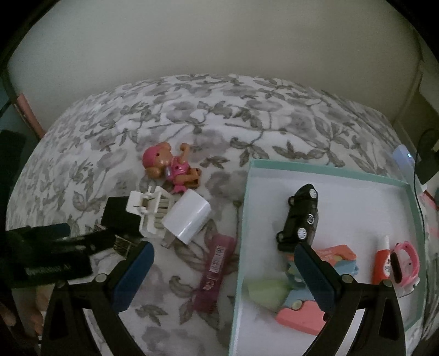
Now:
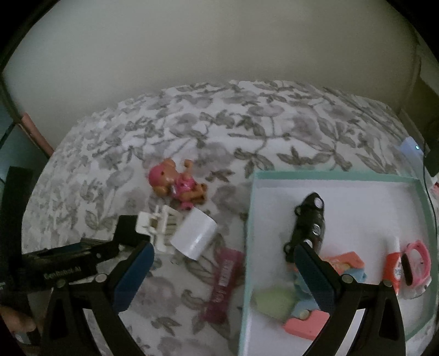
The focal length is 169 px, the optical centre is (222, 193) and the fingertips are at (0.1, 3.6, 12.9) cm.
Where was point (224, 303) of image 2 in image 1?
[214, 291]
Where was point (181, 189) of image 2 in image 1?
[176, 171]
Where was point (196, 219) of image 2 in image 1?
[190, 200]
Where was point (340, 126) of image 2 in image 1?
[336, 127]
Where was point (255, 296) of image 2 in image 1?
[246, 284]
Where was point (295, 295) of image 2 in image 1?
[288, 284]
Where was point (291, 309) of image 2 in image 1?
[283, 299]
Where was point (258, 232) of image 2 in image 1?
[252, 220]
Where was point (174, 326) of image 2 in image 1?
[161, 315]
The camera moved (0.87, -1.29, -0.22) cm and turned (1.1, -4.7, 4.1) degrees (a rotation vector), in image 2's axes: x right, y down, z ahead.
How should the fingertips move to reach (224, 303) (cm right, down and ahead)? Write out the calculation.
Match in image 1: (214, 291)
Lens distortion: large, but it has little effect on this depth
With the camera's turn undone = (214, 291) rotated by (-1.1, 4.7, -4.1) degrees = (235, 295)
Parallax in x = 235 - 224 = 11 px
Pixels from centre = 235 - 222 = 13 px
Depth = (focal length × move right - pixels from centre × move ahead) / parallax = (169 × 0.87 - 13 × (-0.22)) / 11 = (147.03 - (-2.86)) / 11 = 149.89 / 11 = 13.6 cm
Right of the camera ≈ 0.1 cm
Down from the camera ≈ 10.5 cm
Offset = (right, down, depth) - fingertips = (0.1, 10.5, 13.6) - (0.1, 3.6, 12.9) = (0.0, 6.9, 0.7) cm
Is that point where the fingertips would close? no
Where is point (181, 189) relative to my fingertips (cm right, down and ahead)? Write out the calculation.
Match in image 1: (176, 171)
Lens distortion: small
With the camera's turn undone = (176, 171) rotated by (-1.1, 4.7, -4.1) degrees = (189, 177)
Parallax in y = 177 - 189 = -12 px
Pixels from centre = 177 - 193 = -16 px
Depth = (focal length × move down - pixels from centre × move ahead) / parallax = (169 × (-1.29) - (-16) × (-0.22)) / (-12) = (-218.01 - 3.52) / (-12) = -221.53 / (-12) = 18.5 cm
Right of the camera = (x - centre x) × depth / focal length = (181 - 222) × 18.5 / 169 = -4.5 cm
Down from the camera = (y - centre y) × depth / focal length = (189 - 193) × 18.5 / 169 = -0.4 cm
Offset = (right, down, depth) - fingertips = (-4.5, -0.4, 18.5) - (0.1, 3.6, 12.9) = (-4.6, -4.0, 5.6) cm
Is that point where the fingertips would close? no
